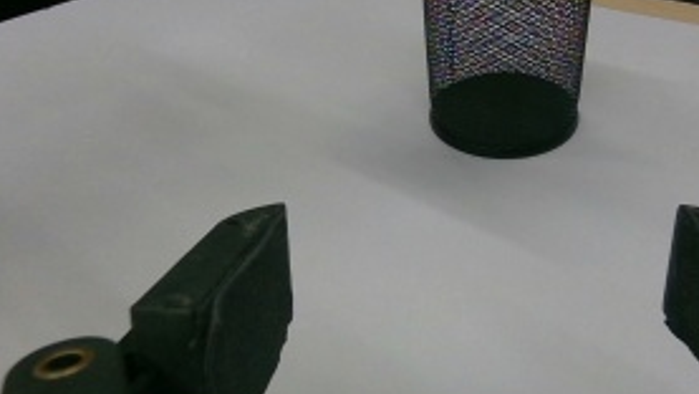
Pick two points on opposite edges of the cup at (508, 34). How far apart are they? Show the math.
Physical size ≈ 7.7 cm
Opposite edges: (425, 34), (586, 34)
Apparent size = 586 − 425 = 161 px
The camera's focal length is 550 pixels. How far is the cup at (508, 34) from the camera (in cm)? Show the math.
Distance from the camera = focal length × physical size / apparent size = 550 × 7.7 / 161 = 26.3 cm
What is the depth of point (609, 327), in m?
0.205
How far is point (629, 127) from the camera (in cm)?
30.2
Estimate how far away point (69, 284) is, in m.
0.235
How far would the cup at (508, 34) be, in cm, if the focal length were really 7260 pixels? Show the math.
Distance from the camera = focal length × physical size / apparent size = 7260 × 7.7 / 161 = 347.2 cm
